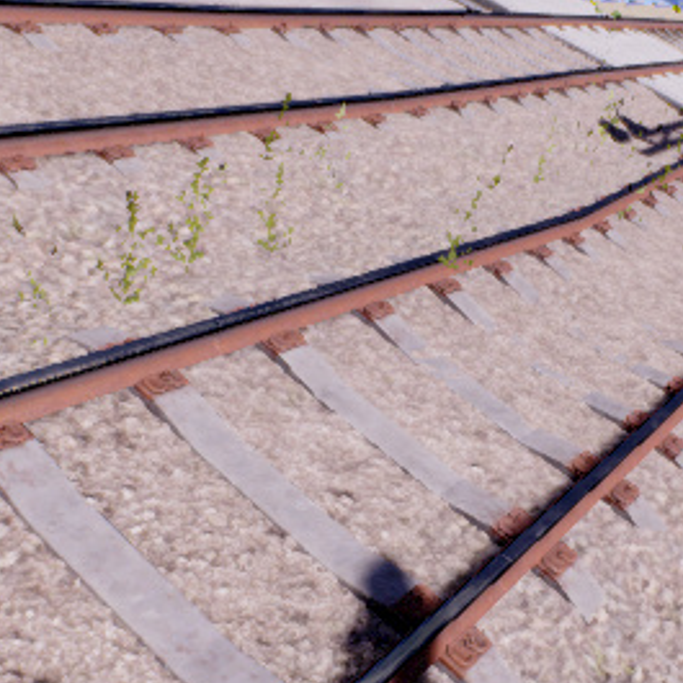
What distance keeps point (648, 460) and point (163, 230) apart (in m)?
3.68

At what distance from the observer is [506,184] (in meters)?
9.10

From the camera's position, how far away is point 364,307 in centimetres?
575

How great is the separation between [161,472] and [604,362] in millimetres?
3673

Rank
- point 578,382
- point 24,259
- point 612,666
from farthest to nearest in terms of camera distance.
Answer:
point 578,382
point 24,259
point 612,666

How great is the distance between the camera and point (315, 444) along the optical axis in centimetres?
455

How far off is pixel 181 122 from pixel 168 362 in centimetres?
304

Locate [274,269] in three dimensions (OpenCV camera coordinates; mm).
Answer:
(-429, -486, 6045)

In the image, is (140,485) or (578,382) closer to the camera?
(140,485)

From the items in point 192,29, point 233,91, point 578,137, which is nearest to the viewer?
point 233,91

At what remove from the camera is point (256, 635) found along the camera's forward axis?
3.46 meters

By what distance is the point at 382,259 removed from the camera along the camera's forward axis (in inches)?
259

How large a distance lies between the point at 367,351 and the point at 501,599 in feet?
6.60

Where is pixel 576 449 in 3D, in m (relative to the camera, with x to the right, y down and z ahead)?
(1.52, 0.70, 5.09)

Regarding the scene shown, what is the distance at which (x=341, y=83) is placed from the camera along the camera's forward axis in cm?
965

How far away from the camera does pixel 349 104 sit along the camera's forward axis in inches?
339

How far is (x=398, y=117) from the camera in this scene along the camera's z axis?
929 cm

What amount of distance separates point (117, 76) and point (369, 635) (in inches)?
232

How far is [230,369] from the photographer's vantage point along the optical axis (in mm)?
4873

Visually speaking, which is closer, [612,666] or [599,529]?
[612,666]

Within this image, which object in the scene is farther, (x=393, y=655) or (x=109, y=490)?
(x=109, y=490)

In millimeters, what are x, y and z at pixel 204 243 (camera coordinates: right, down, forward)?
(-910, -662, 6125)

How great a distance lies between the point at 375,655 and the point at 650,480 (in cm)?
250
